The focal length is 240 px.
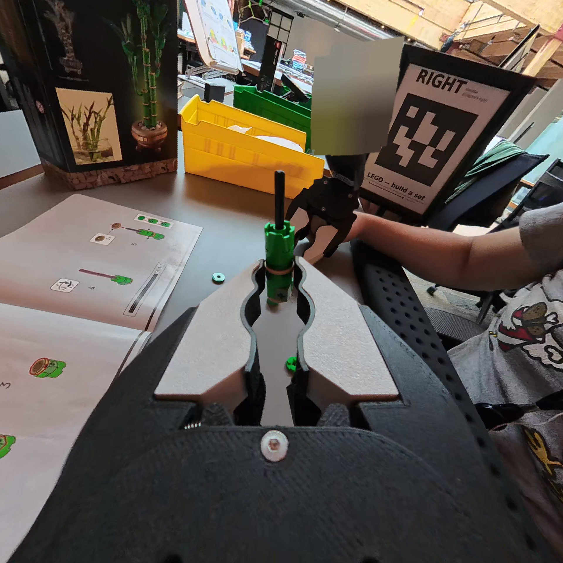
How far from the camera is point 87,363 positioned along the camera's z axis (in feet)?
0.596

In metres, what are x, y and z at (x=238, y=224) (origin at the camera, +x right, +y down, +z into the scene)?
(-0.074, -0.098, 0.405)

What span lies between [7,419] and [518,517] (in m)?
0.379

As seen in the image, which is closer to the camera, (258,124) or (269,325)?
(269,325)

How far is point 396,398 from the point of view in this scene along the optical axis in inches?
2.48

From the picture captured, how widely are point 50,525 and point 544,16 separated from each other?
309.80 inches

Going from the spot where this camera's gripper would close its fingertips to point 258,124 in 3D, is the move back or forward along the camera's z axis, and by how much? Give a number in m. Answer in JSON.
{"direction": "forward", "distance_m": 0.443}

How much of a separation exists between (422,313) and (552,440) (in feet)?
0.554

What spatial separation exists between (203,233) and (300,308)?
0.291 meters

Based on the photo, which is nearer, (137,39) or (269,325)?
(269,325)

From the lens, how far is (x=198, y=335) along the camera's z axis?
3.22 inches

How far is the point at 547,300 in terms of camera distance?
277 mm

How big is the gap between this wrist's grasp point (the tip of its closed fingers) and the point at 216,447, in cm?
11.5

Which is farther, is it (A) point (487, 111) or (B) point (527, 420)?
(A) point (487, 111)

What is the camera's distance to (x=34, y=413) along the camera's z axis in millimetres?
156

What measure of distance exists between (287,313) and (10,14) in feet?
1.323

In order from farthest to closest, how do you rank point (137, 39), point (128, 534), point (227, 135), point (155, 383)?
point (227, 135), point (137, 39), point (155, 383), point (128, 534)

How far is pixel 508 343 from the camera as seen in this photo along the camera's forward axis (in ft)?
0.963

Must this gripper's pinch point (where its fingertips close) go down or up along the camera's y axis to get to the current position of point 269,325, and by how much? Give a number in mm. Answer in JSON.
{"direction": "down", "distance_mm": 65}

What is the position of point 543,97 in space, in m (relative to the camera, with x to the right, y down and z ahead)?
(5.160, -3.624, 4.652)

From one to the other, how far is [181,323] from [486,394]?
0.378m

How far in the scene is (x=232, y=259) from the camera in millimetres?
337

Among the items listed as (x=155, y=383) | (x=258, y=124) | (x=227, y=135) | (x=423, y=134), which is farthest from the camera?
(x=258, y=124)

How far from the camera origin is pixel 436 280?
437 mm

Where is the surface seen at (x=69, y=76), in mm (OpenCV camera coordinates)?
(-242, -234, 270)

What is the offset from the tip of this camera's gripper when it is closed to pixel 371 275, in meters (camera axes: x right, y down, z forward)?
(0.146, 0.005, 0.227)

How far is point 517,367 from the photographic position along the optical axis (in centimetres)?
27.5
